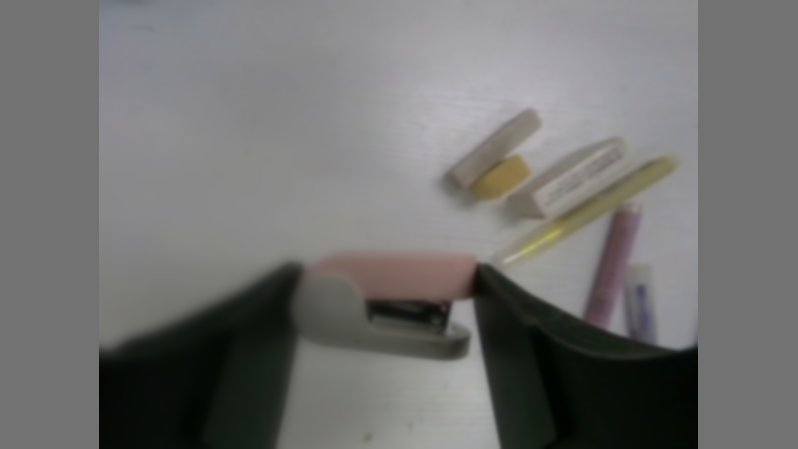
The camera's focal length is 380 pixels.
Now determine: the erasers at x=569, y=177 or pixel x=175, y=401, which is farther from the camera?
the erasers at x=569, y=177
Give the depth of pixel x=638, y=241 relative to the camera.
220 millimeters
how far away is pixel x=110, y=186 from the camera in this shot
202 millimeters
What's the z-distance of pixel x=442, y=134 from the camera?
212 millimeters
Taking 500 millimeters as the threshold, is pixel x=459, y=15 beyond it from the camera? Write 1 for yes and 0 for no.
0
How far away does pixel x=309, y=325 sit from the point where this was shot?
128 millimeters
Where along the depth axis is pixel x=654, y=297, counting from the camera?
219 millimeters
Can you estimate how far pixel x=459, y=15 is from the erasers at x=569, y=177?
109 millimeters
